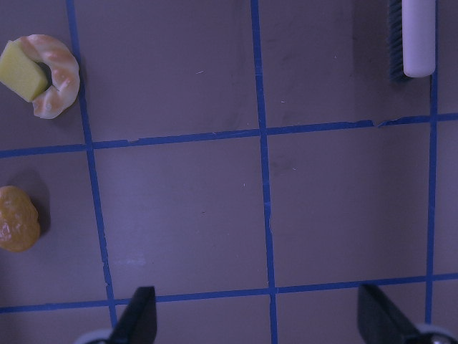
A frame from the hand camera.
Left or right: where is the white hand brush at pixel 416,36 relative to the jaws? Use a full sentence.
To center on the white hand brush at pixel 416,36, the arm must translate right.

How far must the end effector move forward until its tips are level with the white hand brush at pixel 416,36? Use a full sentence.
The forward offset of the white hand brush at pixel 416,36 from the gripper's fingertips along the gripper's pointing direction is 24.4 centimeters.

